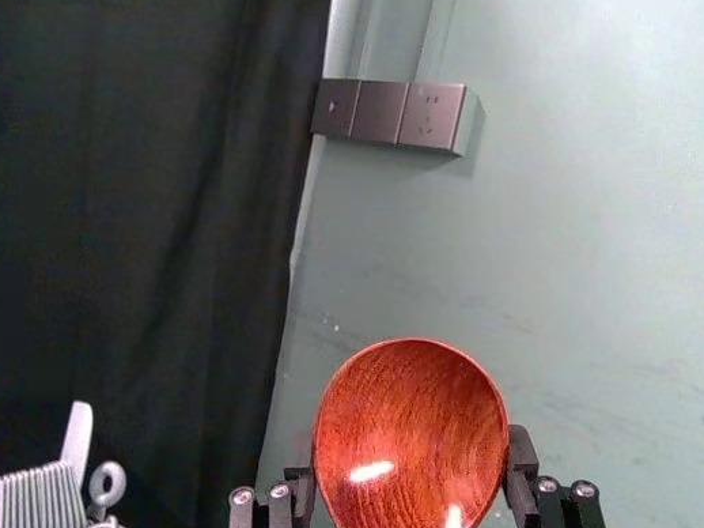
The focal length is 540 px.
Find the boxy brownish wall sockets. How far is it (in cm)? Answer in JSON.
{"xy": [379, 112], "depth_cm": 75.3}
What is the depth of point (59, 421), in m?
0.726
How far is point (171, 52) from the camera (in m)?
0.728
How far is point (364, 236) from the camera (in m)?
0.823
